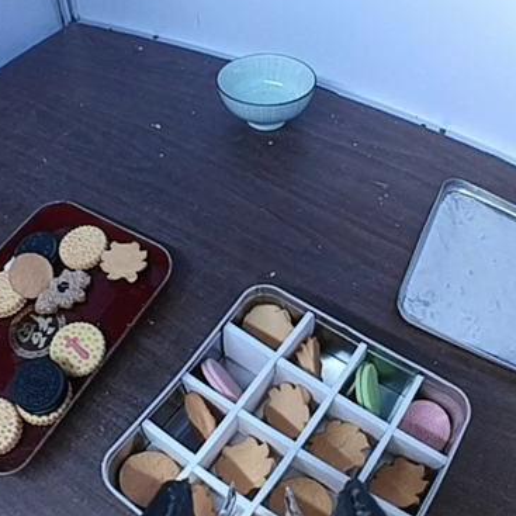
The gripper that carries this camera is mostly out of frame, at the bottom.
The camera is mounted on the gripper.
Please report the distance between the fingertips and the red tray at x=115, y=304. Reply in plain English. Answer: The fingertips are 0.327 meters from the red tray.
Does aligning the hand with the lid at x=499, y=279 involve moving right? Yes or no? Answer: yes
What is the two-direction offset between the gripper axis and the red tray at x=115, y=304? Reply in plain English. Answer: Move the gripper 0.122 meters to the left and 0.119 meters down.
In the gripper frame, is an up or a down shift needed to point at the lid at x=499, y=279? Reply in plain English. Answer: In the gripper's own frame, the vertical direction toward the lid at x=499, y=279 is down.
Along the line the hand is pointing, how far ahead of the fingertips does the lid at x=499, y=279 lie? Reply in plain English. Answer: Roughly 0.301 meters.
